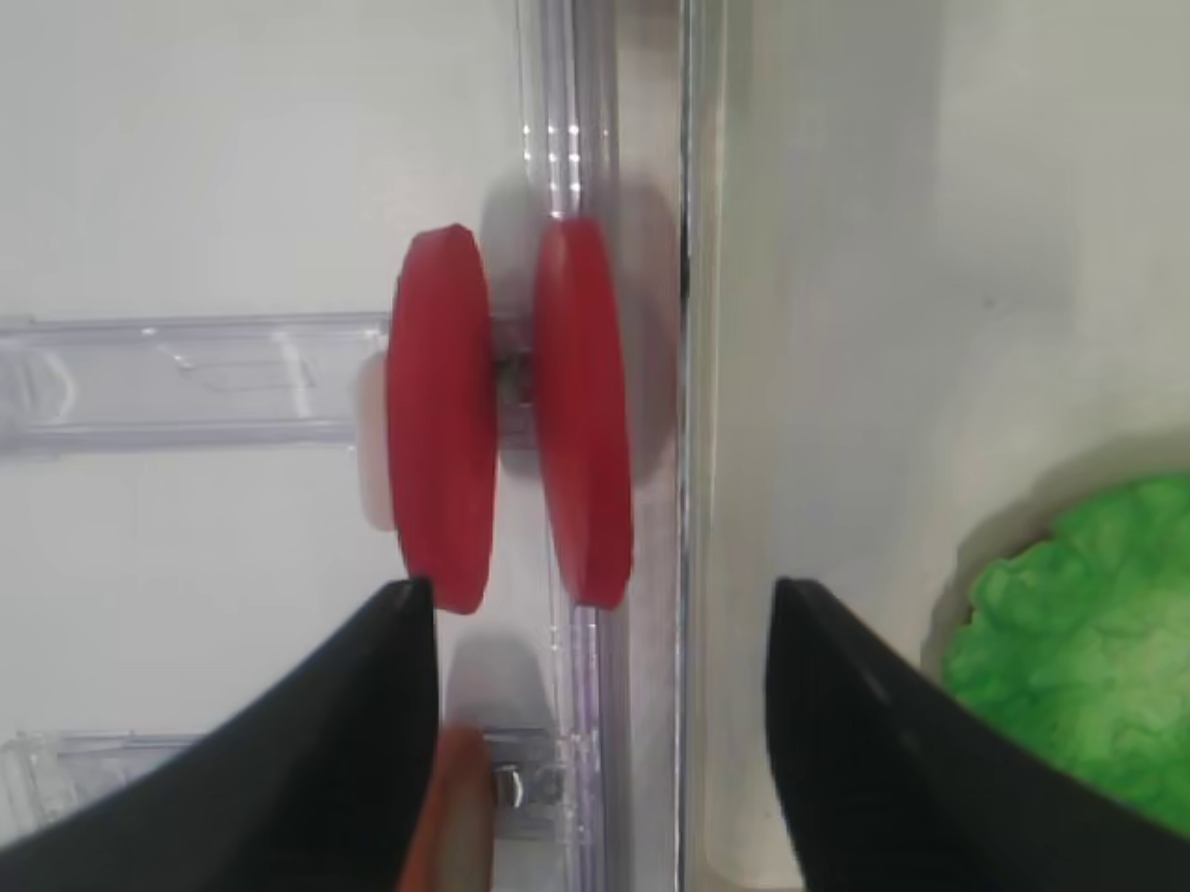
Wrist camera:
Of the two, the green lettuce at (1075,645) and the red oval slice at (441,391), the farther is the green lettuce.
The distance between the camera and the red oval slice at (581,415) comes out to 6 inches.
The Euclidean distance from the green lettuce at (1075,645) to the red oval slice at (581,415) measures 6 inches.
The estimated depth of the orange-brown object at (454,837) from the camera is 8 inches.
